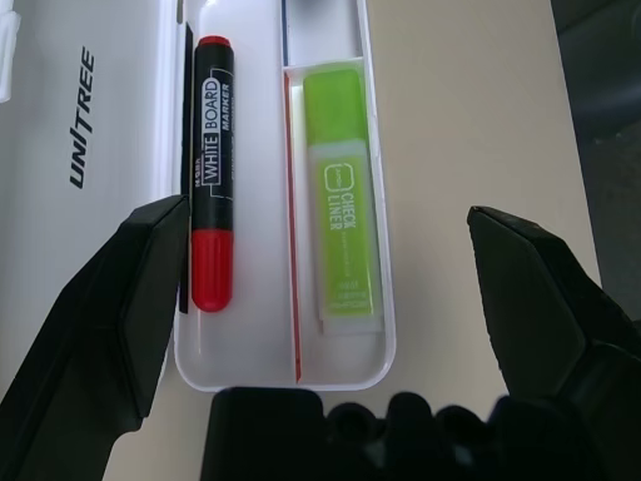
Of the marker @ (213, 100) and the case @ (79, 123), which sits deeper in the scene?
the marker
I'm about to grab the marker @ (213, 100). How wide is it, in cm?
about 1.7 centimeters
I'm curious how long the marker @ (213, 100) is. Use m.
about 0.123 meters
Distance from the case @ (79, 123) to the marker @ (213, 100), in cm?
about 6.1 centimeters
